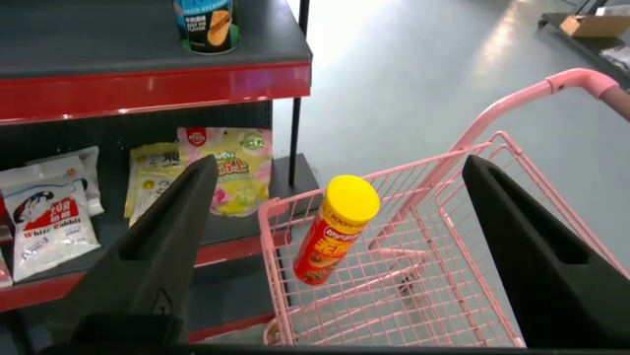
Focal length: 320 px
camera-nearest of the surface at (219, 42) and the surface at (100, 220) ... surface at (219, 42)
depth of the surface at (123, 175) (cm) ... 72.5
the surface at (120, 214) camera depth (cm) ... 67.0
